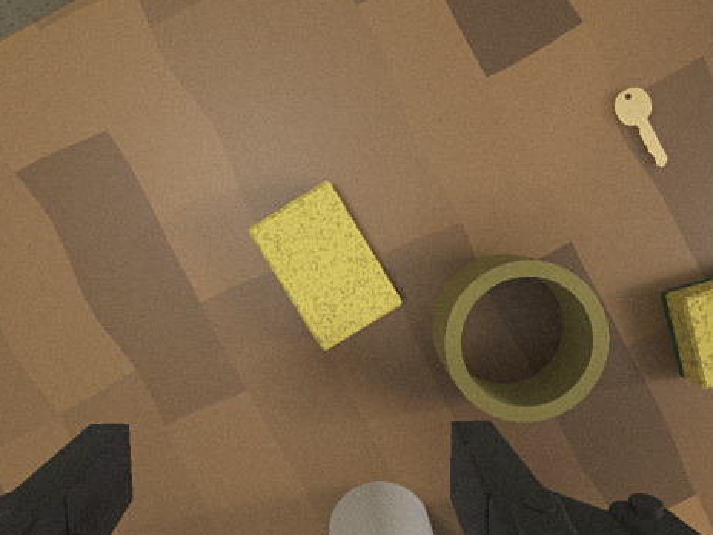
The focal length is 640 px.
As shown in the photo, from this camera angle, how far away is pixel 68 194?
1.314 ft

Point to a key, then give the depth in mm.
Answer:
[638,117], 405 mm

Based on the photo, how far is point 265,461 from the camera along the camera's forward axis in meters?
0.422

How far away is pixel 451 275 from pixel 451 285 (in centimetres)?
1.3

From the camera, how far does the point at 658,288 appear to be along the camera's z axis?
42.0 centimetres

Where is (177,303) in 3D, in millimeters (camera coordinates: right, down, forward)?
(-116, 23, 410)

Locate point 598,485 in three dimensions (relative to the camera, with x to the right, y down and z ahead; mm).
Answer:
(160, 144, 432)

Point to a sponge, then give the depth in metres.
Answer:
[324, 265], 0.378 metres

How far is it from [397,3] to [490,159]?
113 millimetres

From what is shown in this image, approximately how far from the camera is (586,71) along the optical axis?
405 mm

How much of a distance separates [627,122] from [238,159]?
24.4 centimetres

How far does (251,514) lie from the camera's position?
42.6 centimetres

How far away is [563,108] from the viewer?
40.6 cm

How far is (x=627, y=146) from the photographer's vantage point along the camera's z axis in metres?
0.410

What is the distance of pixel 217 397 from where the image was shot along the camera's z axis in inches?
16.42
